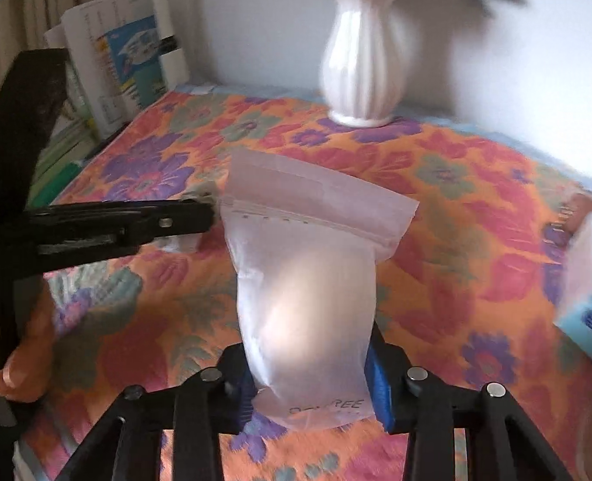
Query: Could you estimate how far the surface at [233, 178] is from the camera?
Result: 10.8 cm
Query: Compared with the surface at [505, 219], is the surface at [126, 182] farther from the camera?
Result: yes
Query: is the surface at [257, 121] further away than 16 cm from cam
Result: yes
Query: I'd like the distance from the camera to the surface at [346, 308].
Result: 9.0 cm
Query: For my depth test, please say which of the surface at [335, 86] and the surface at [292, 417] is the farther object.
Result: the surface at [335, 86]
